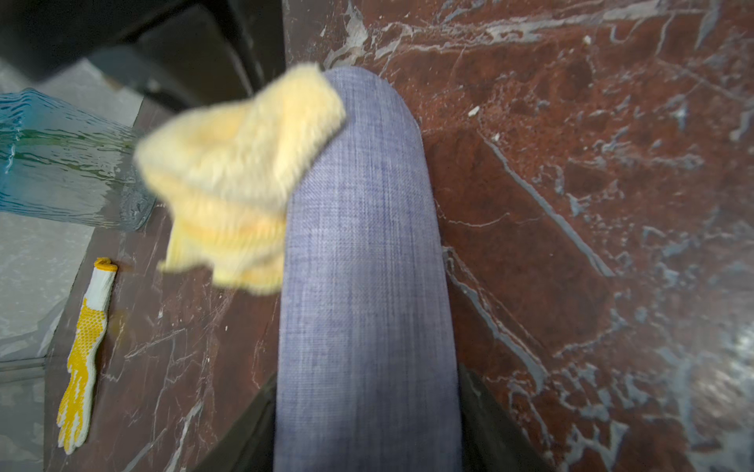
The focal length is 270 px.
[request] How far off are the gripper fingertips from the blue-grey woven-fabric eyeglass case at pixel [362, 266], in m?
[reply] 0.045 meters
